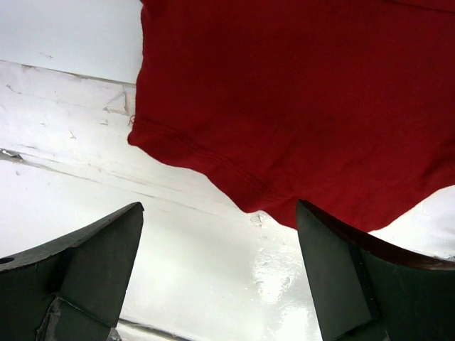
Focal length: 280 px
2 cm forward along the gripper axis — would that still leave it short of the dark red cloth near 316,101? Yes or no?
Yes.
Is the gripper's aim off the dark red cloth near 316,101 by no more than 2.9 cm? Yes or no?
No.
